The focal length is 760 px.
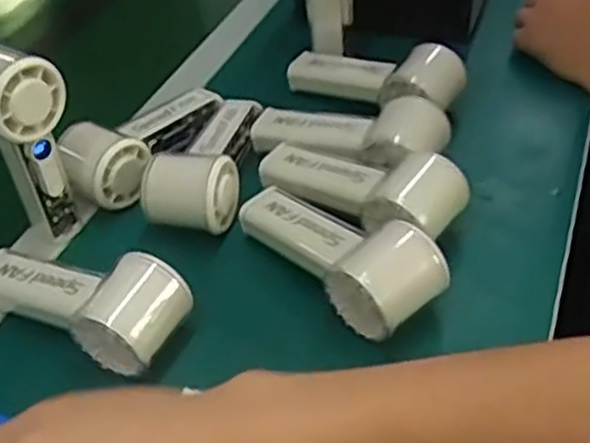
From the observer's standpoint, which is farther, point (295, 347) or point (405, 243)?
point (295, 347)

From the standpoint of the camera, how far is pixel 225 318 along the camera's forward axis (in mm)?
505

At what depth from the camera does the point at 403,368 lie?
1.130 ft

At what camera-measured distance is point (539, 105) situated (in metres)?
0.69

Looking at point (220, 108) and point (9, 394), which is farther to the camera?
point (220, 108)

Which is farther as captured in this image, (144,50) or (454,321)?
(144,50)

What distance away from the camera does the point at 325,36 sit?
28.61 inches

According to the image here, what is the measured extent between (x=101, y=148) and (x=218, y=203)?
0.380 ft

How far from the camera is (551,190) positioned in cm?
58.8

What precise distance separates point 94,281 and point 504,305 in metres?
0.27

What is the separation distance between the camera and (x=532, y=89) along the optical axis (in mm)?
705

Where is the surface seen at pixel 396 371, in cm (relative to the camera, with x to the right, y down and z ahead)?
(4.5, 6.6, 34.2)

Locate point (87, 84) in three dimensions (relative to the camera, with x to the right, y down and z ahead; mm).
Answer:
(-461, -305, 1672)

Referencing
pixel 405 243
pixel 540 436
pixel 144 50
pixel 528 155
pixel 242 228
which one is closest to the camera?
pixel 540 436

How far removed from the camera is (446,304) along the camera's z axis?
0.51 m

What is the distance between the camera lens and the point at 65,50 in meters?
1.60

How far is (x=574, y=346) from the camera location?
34.8 cm

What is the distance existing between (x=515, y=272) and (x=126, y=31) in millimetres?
1232

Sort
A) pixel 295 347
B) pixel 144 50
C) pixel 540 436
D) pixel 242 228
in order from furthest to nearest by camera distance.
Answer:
pixel 144 50 → pixel 242 228 → pixel 295 347 → pixel 540 436

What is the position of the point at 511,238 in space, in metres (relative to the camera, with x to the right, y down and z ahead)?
(0.153, 0.012, 0.549)

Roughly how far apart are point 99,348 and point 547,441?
0.27 m

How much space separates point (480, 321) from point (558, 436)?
0.617 ft

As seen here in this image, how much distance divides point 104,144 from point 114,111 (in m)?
1.17
